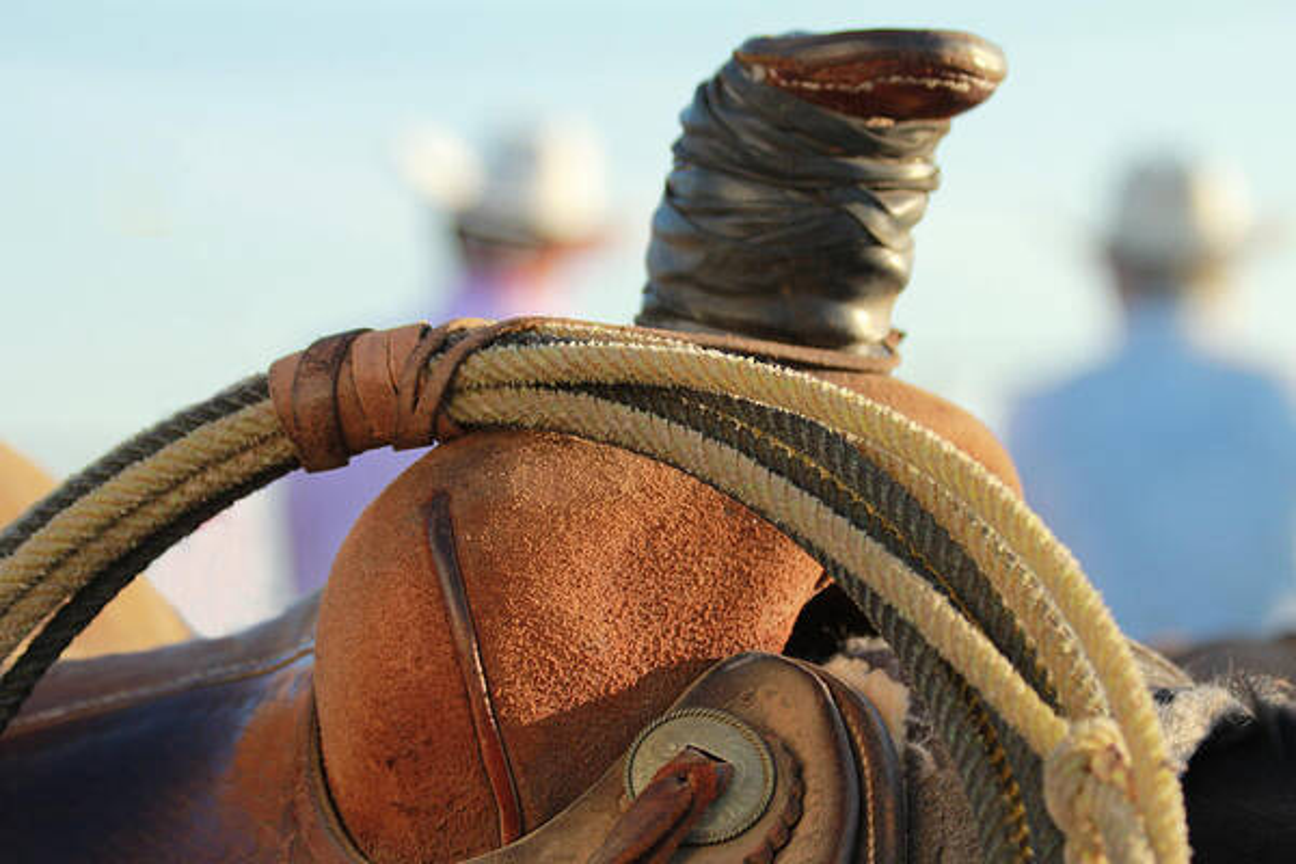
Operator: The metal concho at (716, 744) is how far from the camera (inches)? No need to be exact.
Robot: approximately 25 in
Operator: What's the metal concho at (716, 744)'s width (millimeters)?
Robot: approximately 39 mm
